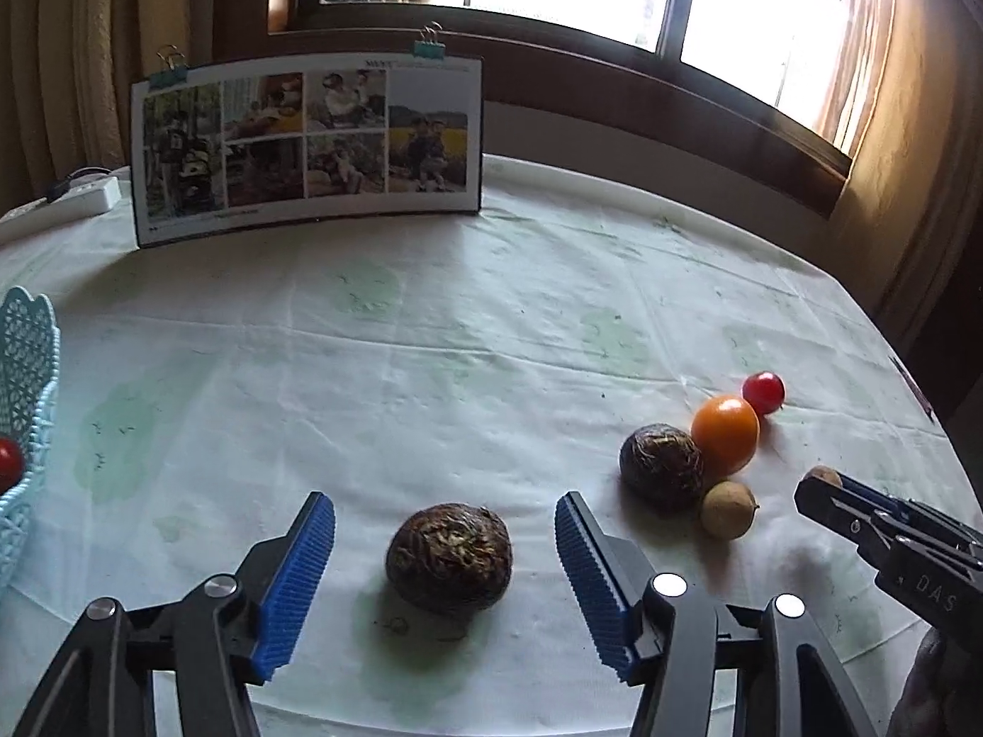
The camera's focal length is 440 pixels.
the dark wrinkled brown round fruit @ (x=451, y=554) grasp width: 0.039 m
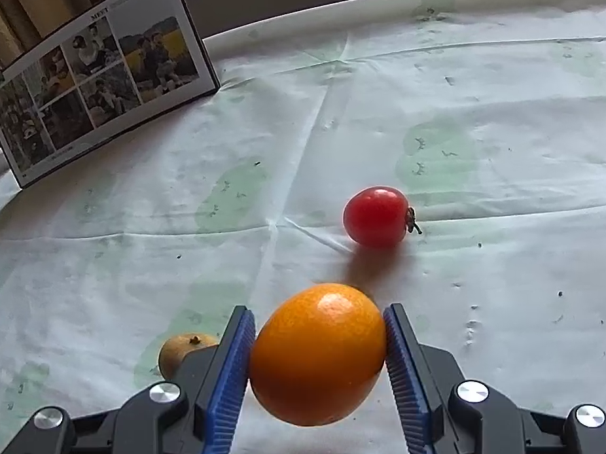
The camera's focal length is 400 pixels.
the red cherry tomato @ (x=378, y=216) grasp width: 0.029 m
